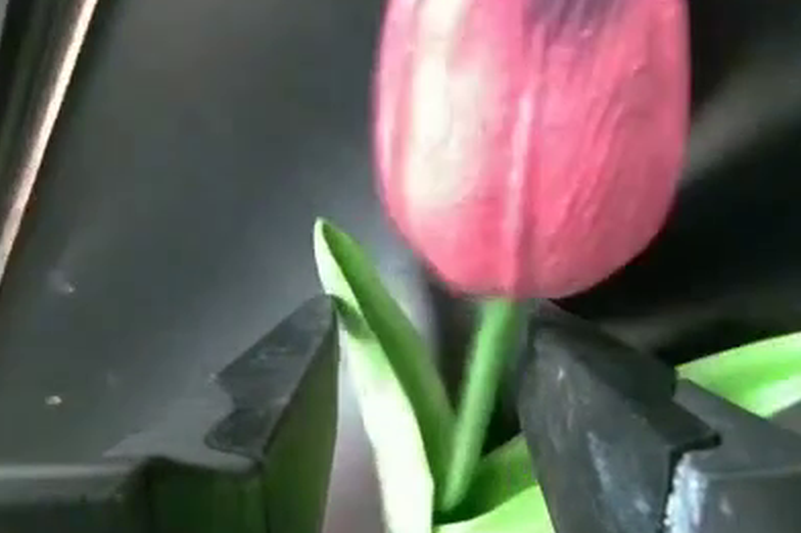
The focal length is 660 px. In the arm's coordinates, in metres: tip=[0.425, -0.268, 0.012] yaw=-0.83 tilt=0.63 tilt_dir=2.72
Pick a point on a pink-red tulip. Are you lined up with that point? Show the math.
Pink-red tulip: at (540, 84)
Going straight down, the gripper lands at: (440, 320)
Error right in the picture ~ 0.016 m
Error up in the picture ~ 0.050 m
Picture right, in the arm's axes = (cos(yaw), sin(yaw)) = (cos(-0.83), sin(-0.83)) = (0.675, -0.738)
Picture up, in the arm's axes = (-sin(yaw), cos(yaw)) = (0.738, 0.675)
Move = error right * picture right + error up * picture up = 0.016 * (0.675, -0.738) + 0.050 * (0.738, 0.675) = (0.048, 0.022) m
Goal = tip + move = (0.425, -0.268) + (0.048, 0.022) = (0.473, -0.246) m
Distance to move = sqrt(0.048**2 + 0.022**2) = 0.053 m
Lined up (within 0.02 m)? 0.053 >= 0.02, so no
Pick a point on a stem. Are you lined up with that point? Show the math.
Stem: at (477, 393)
Going straight down, the gripper lands at: (440, 320)
Error right in the picture ~ 0.010 m
Error up in the picture ~ -0.007 m
Picture right, in the arm's axes = (cos(yaw), sin(yaw)) = (cos(-0.83), sin(-0.83)) = (0.675, -0.738)
Picture up, in the arm's axes = (-sin(yaw), cos(yaw)) = (0.738, 0.675)
Move = error right * picture right + error up * picture up = 0.010 * (0.675, -0.738) + (-0.007) * (0.738, 0.675) = (0.002, -0.012) m
Goal = tip + move = (0.425, -0.268) + (0.002, -0.012) = (0.427, -0.280) m
Distance to move = sqrt(0.002**2 + (-0.012)**2) = 0.012 m
Lined up (within 0.02 m)? 0.012 < 0.02, so yes
